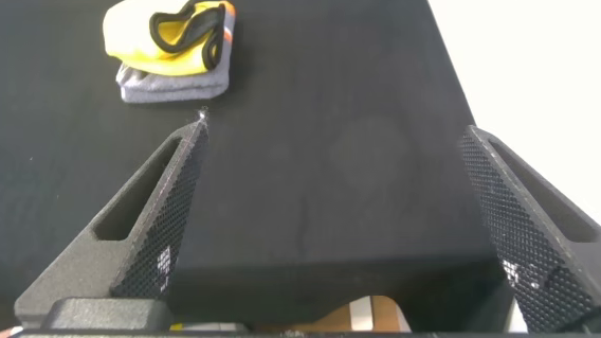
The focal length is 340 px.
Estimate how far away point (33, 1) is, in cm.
72.1
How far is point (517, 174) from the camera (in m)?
0.105
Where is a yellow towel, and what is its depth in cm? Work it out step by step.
Position in the image: (164, 29)
Endpoints: (105, 18), (220, 44)
Apparent span = sqrt((220 - 105)^2 + (44 - 18)^2) = 118 px
Physical span: about 15.7 cm
Distance from the camera = focal length * physical span / apparent span = 340 * 15.7 / 118 = 45.2 cm
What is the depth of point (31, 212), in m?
0.429
